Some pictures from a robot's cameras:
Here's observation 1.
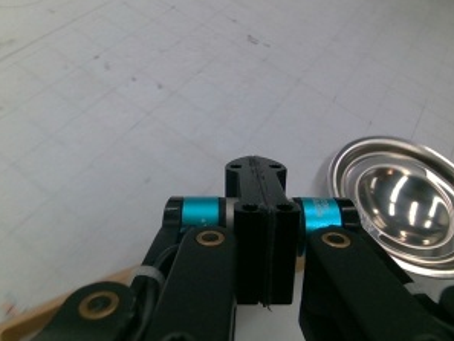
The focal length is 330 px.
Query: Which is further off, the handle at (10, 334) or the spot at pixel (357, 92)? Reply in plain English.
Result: The spot at pixel (357, 92) is deeper.
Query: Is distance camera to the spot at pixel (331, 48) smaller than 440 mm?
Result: yes
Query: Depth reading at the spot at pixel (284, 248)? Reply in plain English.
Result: Estimated at 73 mm.
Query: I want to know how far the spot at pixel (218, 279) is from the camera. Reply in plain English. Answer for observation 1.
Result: About 57 mm.
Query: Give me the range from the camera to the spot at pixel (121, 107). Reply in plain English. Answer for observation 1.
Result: Roughly 164 mm.
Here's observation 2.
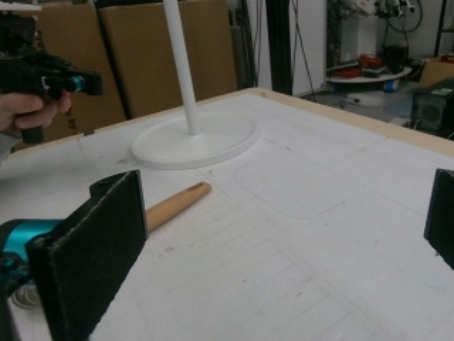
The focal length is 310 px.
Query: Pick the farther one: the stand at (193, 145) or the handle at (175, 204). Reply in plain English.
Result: Looks like the stand.
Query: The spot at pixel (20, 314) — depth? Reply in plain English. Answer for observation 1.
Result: Estimated at 108 mm.
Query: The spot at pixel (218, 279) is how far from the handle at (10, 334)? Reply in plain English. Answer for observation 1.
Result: About 88 mm.
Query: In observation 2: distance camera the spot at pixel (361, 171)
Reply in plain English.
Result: That's 358 mm.
